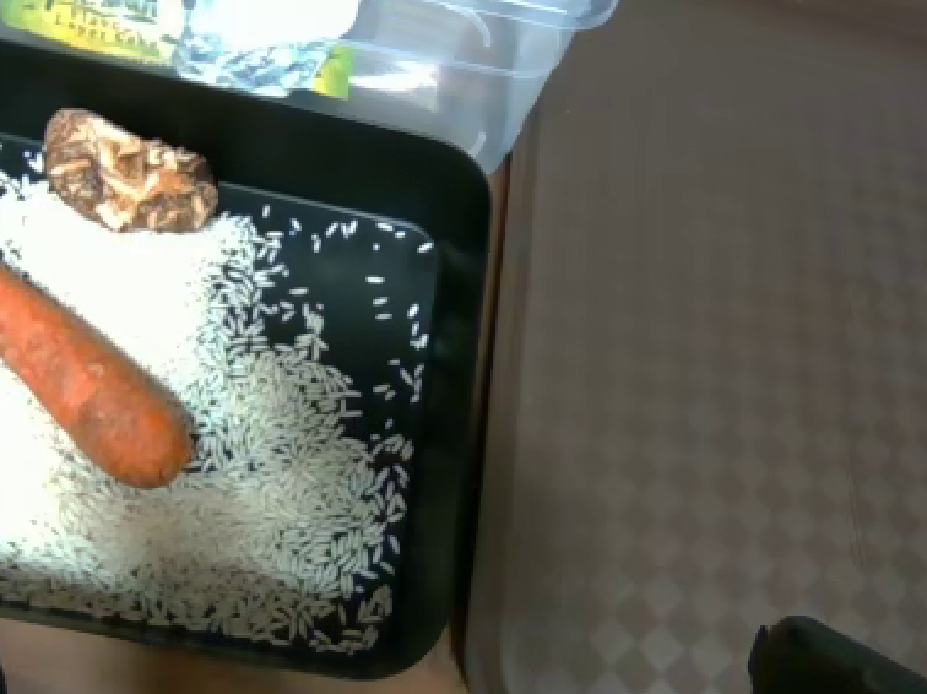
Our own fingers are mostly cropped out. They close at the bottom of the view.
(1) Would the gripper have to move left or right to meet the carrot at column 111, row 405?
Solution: Left
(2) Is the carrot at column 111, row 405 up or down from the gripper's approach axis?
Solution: Down
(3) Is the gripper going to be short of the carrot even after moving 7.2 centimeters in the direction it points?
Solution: Yes
